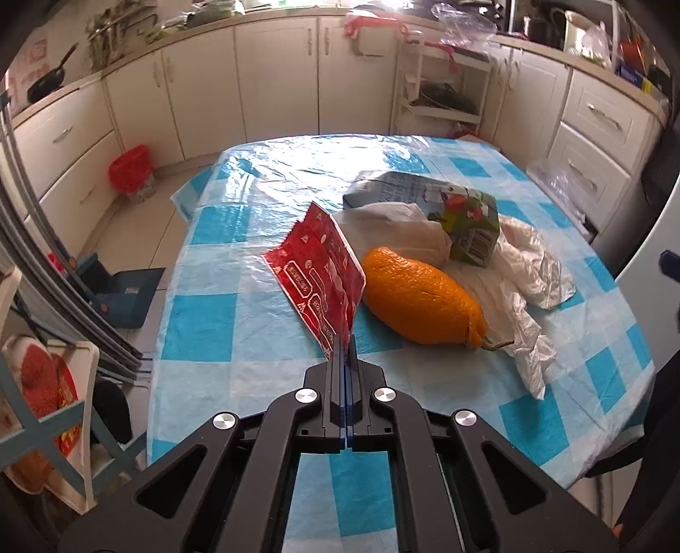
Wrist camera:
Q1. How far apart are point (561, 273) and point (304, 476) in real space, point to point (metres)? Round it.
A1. 0.30 m

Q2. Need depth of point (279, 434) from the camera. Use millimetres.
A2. 60 mm

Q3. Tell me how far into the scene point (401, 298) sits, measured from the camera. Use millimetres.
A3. 154 mm

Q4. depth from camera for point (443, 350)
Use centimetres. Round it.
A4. 16 cm

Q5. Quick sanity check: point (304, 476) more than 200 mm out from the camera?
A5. No

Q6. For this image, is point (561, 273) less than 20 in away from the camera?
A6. Yes

